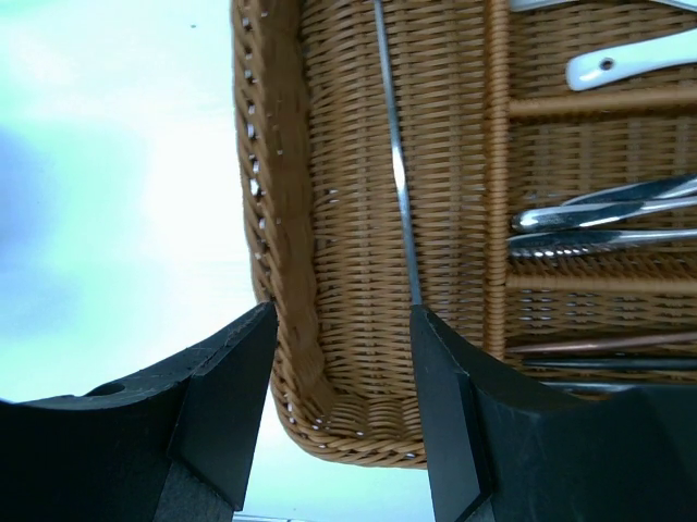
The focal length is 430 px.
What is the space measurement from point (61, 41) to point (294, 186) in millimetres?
204

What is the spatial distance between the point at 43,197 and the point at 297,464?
0.915 ft

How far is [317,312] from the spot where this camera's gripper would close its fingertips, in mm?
141

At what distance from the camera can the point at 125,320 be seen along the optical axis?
0.325 metres

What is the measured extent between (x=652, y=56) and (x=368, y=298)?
0.204 metres

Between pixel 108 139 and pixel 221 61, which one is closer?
pixel 221 61

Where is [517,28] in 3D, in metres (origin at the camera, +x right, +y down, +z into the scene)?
(0.089, -0.127, 0.235)

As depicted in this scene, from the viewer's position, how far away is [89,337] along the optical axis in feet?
1.097

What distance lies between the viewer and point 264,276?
0.762ft

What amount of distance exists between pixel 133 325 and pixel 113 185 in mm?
106

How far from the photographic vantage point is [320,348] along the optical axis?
289 mm

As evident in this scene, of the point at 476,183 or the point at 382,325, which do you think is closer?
the point at 476,183

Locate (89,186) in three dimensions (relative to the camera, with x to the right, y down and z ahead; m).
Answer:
(-0.196, -0.052, 0.310)

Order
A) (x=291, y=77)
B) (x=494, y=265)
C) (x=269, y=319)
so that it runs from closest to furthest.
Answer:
(x=269, y=319) < (x=494, y=265) < (x=291, y=77)

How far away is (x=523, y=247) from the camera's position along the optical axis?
0.838 ft

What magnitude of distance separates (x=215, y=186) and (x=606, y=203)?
0.803 feet

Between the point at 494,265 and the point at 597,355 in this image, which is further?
the point at 597,355

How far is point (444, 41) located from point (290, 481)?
12.70 inches

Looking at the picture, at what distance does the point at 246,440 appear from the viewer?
0.114 m

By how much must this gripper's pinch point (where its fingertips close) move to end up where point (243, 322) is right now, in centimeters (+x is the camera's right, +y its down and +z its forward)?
(-2.7, -0.1, -2.8)

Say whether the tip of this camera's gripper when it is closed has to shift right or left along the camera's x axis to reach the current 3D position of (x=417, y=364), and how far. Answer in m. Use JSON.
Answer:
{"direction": "right", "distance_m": 0.024}

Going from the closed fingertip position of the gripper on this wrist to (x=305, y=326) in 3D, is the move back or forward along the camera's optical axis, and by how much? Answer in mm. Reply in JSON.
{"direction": "forward", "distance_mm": 116}

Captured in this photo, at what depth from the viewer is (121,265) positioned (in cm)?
31.7

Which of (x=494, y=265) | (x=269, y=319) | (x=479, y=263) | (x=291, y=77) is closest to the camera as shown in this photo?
(x=269, y=319)

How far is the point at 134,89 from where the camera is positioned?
0.950ft

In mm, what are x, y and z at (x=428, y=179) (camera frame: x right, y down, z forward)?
(43, -47, 259)

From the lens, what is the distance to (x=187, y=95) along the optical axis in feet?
0.930
